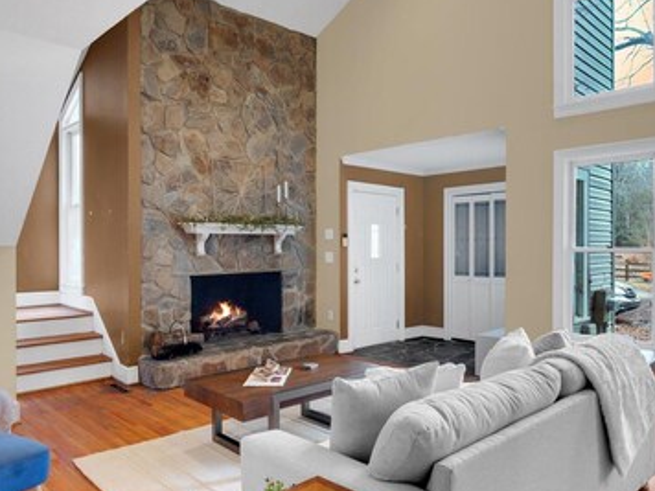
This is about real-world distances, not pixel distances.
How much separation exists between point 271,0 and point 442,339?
4657mm

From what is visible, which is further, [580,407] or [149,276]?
[149,276]

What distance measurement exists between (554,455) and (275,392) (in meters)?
1.70

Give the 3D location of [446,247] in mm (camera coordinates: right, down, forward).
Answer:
(1590, 29, 7271)

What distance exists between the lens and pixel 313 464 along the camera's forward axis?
5.66 ft

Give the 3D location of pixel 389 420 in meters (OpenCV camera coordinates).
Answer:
(0.19, 0.54, 1.67)

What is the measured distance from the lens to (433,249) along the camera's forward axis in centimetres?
744

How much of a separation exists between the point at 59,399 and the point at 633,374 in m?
4.28

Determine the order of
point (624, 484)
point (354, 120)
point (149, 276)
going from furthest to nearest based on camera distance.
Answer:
point (354, 120) > point (149, 276) > point (624, 484)

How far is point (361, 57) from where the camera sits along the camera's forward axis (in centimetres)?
617

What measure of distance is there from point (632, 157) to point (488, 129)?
1254 mm

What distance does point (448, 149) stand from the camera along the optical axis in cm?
597

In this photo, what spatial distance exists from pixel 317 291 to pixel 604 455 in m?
4.51

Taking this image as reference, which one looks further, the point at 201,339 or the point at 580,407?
the point at 201,339

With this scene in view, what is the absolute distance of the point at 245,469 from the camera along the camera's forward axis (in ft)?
6.39

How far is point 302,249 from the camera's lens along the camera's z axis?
653cm

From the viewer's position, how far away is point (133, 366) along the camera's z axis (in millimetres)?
5068

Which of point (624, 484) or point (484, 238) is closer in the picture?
point (624, 484)

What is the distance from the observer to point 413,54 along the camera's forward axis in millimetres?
5636

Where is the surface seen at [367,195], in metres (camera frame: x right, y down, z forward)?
(0.50, -0.61, 6.79)

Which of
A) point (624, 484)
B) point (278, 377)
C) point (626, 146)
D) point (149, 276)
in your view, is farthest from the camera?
point (149, 276)

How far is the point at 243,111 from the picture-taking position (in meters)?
5.98

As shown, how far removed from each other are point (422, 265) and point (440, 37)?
10.4 ft
